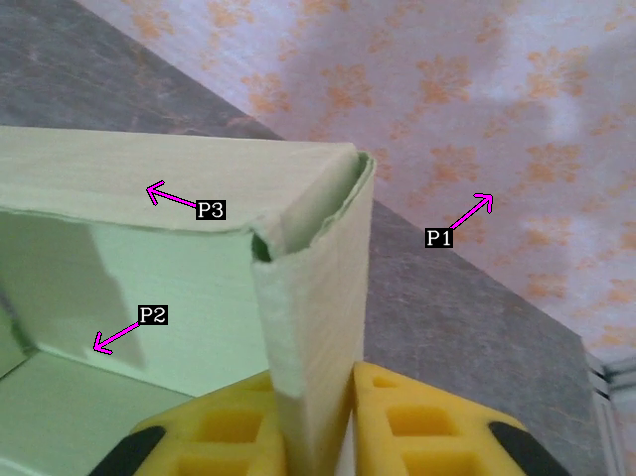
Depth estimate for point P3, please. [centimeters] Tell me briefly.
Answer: 6.5 centimeters, roughly.
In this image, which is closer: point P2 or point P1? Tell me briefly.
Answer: Closer: point P2
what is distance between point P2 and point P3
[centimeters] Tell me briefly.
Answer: approx 12.3 centimeters
